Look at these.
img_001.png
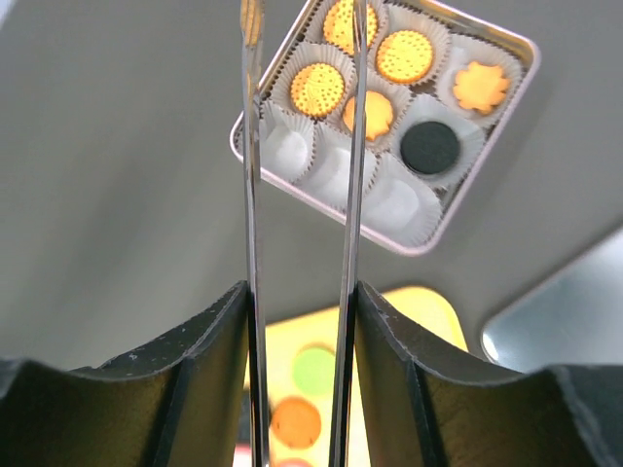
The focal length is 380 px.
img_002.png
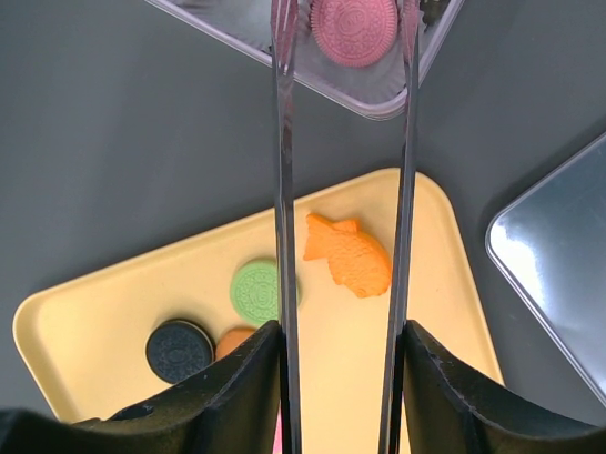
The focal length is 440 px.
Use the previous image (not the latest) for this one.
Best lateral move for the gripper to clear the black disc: left.
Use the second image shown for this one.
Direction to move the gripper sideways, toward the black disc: left.
